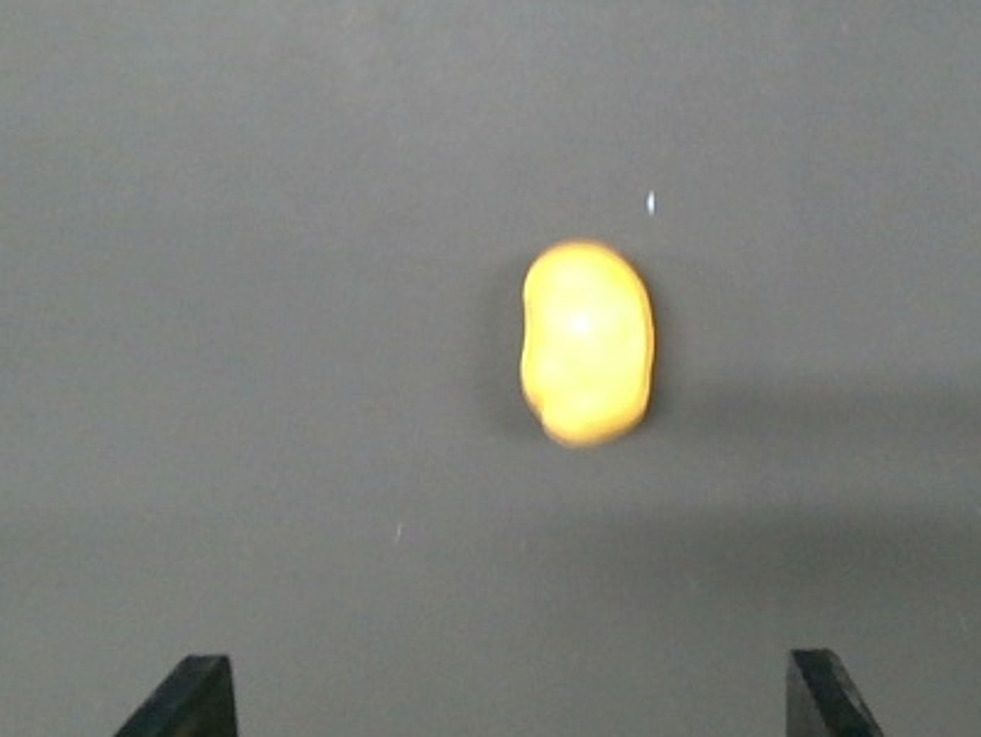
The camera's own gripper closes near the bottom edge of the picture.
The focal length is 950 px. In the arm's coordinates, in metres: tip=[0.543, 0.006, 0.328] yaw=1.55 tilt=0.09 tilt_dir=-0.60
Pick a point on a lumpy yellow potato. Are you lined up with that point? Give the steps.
Lumpy yellow potato: at (584, 369)
Going straight down, the gripper lands at: (582, 391)
Offset right in the picture ≈ 0.001 m
Offset up in the picture ≈ 0.010 m
Picture right, in the arm's axes = (cos(yaw), sin(yaw)) = (cos(1.55), sin(1.55)) = (0.021, 1.000)
Picture up, in the arm's axes = (-sin(yaw), cos(yaw)) = (-1.000, 0.021)
Move = offset right * picture right + offset up * picture up = 0.001 * (0.021, 1.000) + 0.010 * (-1.000, 0.021) = (-0.010, 0.001) m
Goal = tip + move = (0.543, 0.006) + (-0.010, 0.001) = (0.533, 0.007) m
Length of the move = sqrt((-0.010)^2 + 0.001^2) = 0.010 m
Lined up (within 0.02 m)? 0.010 < 0.02, so yes
